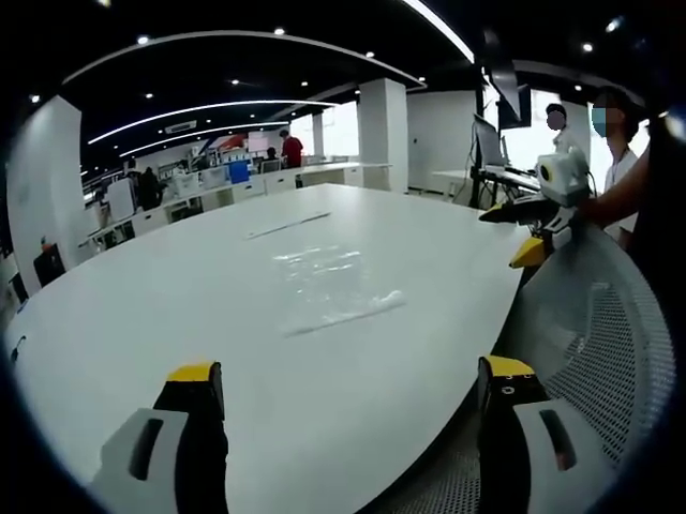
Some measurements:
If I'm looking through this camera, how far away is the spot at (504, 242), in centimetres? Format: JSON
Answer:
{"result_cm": 48.9}
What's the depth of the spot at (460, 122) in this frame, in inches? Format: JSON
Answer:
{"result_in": 149.0}
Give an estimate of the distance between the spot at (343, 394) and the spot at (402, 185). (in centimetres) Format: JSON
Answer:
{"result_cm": 472.2}
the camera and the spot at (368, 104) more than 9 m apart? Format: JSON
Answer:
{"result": false}
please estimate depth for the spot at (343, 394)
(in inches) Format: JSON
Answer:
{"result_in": 7.4}
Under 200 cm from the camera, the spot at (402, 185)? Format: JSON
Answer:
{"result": false}
